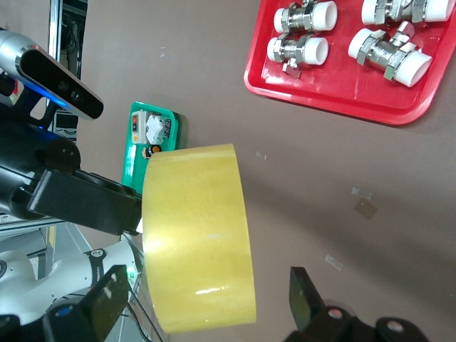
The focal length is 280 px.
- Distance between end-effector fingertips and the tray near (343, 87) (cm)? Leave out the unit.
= 39.8
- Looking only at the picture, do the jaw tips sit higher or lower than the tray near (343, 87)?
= lower
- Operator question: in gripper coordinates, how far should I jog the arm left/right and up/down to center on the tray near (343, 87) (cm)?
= 19.9 to the right, 16.4 up
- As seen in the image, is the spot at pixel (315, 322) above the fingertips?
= no
